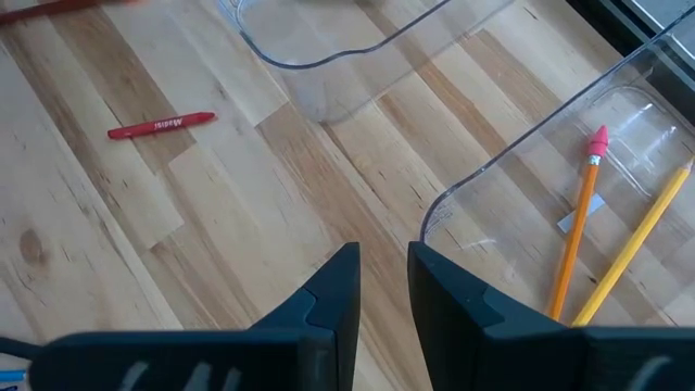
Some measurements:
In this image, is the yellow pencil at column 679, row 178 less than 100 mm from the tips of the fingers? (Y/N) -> N.
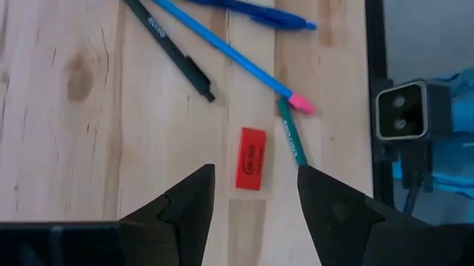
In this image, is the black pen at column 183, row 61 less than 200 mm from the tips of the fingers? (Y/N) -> Y.
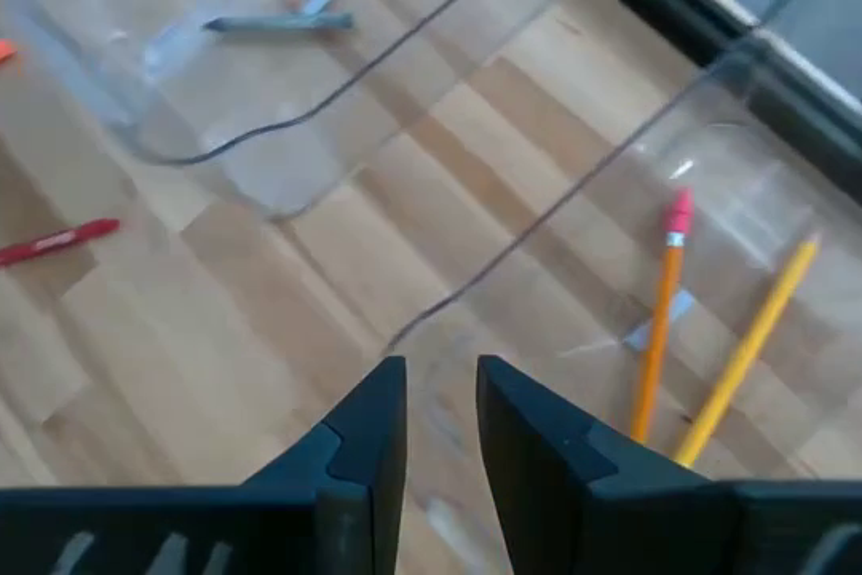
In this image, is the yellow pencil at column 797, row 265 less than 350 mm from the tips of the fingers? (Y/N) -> Y.
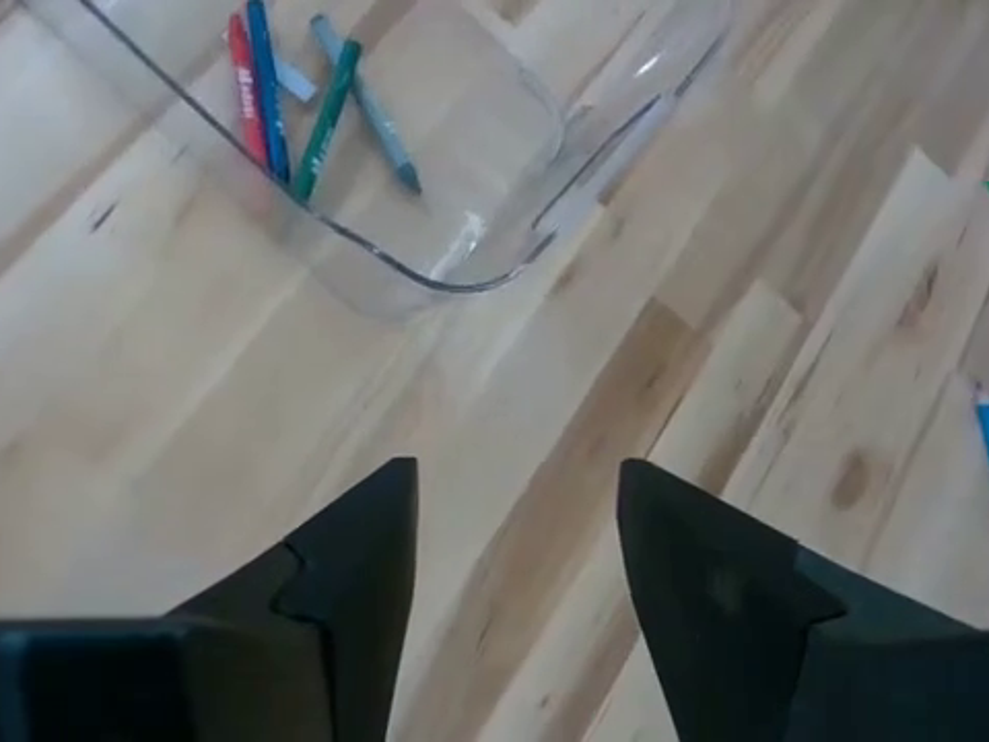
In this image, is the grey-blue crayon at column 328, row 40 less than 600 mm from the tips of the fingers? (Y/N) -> Y.
